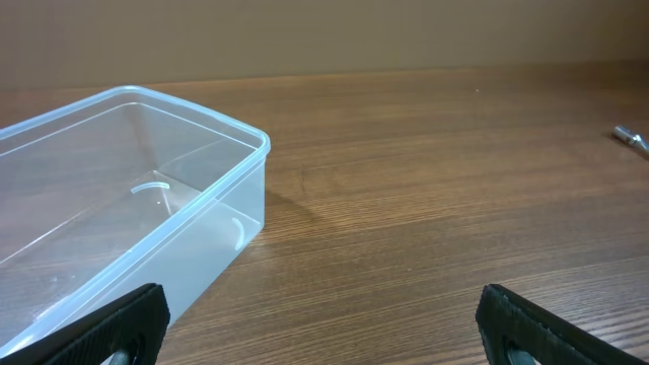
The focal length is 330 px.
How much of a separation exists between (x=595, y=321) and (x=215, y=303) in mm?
303

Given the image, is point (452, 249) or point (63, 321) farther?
point (452, 249)

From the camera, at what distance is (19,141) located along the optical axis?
254 mm

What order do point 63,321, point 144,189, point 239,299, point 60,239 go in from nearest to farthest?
point 63,321 → point 239,299 → point 60,239 → point 144,189

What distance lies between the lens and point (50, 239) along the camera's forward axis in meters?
0.297

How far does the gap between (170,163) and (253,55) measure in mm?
296

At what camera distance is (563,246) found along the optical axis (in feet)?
1.042

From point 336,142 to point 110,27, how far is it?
38.9cm

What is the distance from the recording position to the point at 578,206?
1.194ft

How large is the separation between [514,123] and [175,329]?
522 millimetres

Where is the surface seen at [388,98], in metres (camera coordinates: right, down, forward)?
(0.105, -0.142, 0.548)

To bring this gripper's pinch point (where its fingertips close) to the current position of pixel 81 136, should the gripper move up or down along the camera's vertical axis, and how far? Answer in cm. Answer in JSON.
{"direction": "up", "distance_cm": 7.7}

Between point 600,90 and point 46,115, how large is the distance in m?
0.840

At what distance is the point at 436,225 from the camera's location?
13.08 inches

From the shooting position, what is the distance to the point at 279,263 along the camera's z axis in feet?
0.951

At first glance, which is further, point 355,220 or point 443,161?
point 443,161

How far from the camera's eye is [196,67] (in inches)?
22.03

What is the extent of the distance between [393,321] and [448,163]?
0.233 metres

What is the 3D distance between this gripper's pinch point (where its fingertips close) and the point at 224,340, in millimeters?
178

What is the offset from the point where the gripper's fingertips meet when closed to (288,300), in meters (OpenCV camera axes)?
(-0.029, 0.060, 0.168)

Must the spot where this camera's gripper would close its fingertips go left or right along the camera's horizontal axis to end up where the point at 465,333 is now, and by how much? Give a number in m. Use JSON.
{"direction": "right", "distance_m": 0.108}

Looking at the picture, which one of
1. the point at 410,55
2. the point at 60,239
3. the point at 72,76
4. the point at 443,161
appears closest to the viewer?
the point at 60,239

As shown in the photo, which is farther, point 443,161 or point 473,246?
point 443,161

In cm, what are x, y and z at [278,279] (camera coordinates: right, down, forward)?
(-4.0, 8.0, 27.7)

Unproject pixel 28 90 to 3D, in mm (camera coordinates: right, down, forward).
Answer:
(-470, -148, 516)

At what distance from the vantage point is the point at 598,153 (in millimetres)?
450

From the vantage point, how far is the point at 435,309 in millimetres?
262
